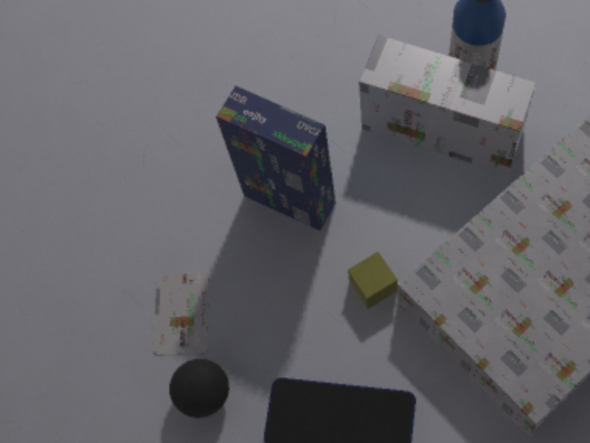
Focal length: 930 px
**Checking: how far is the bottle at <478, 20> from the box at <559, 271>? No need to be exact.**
about 26 cm

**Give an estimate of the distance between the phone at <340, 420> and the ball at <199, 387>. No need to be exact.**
about 14 cm

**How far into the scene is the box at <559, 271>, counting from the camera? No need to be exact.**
about 89 cm

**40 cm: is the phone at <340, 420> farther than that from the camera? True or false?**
true

